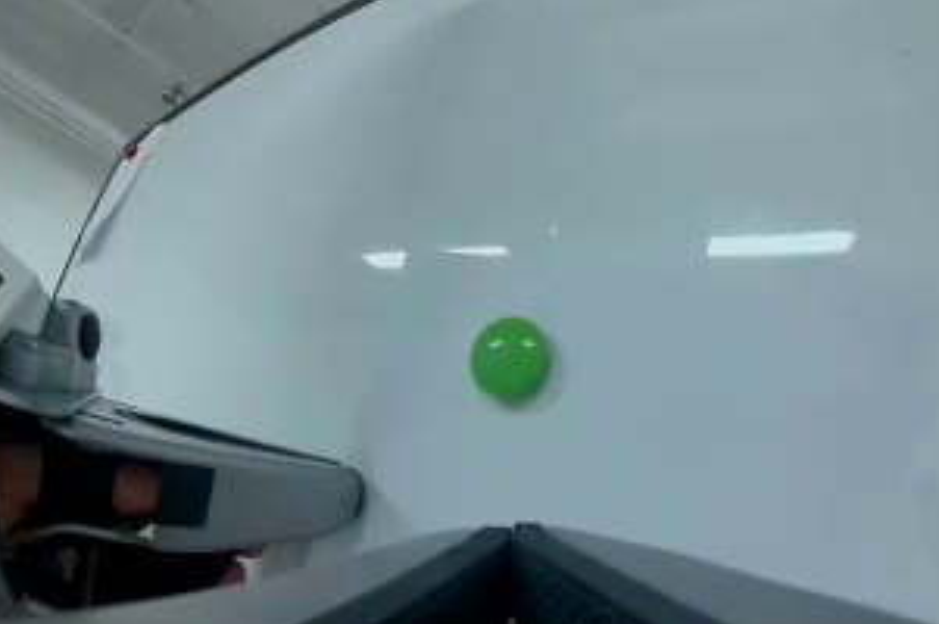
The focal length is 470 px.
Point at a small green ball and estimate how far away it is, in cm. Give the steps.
Position in the image: (506, 357)
Edge pixels: (482, 389), (540, 331)
Apparent size = √((540 − 482)² + (389 − 331)²) = 82 px
Physical size ≈ 2.9 cm
Distance = focal length × physical size / apparent size = 470 × 2.9 / 82 = 16.6 cm
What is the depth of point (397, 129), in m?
0.269
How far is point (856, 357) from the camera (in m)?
0.120
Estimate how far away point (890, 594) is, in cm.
9.0
